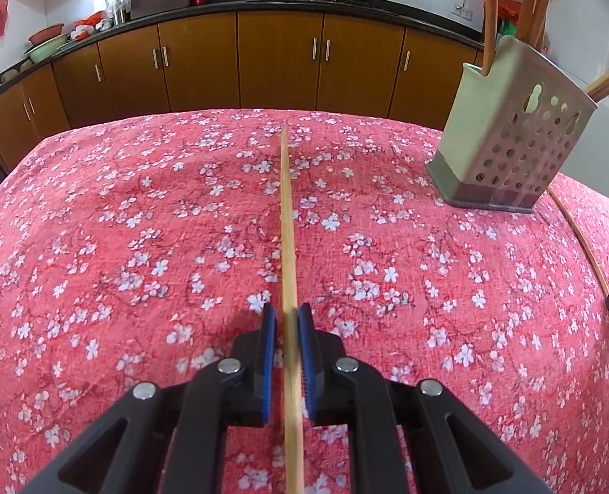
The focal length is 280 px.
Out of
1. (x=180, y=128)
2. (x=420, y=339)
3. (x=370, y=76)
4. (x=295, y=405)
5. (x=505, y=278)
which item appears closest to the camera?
(x=295, y=405)

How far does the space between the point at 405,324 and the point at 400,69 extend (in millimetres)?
1340

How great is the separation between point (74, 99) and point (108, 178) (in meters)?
1.62

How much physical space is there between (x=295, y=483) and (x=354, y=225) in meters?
0.14

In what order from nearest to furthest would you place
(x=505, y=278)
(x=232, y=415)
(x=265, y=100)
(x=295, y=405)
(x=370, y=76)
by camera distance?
(x=232, y=415) → (x=295, y=405) → (x=505, y=278) → (x=370, y=76) → (x=265, y=100)

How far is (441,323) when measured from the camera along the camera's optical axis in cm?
13.1

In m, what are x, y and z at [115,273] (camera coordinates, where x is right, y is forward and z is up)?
(-0.108, 0.130, -0.015)

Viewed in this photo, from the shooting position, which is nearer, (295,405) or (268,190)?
(295,405)

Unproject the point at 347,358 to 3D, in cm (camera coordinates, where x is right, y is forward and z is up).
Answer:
(1.4, 8.1, -3.5)

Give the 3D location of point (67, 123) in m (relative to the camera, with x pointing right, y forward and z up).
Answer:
(-1.431, 1.075, 0.768)

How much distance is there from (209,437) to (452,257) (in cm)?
16.5

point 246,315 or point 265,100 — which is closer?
point 246,315

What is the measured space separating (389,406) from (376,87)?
1.39 metres

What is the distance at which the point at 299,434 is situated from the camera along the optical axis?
8.6cm

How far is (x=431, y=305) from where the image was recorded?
0.14 metres

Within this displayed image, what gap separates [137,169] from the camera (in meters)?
0.19

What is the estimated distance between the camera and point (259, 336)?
0.309ft

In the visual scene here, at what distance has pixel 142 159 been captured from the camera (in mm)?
200

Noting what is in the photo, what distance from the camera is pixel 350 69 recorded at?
1068 mm

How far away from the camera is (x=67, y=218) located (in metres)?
0.15

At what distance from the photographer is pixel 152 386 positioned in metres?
0.06

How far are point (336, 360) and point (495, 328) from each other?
114 mm

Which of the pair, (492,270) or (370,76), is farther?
(370,76)
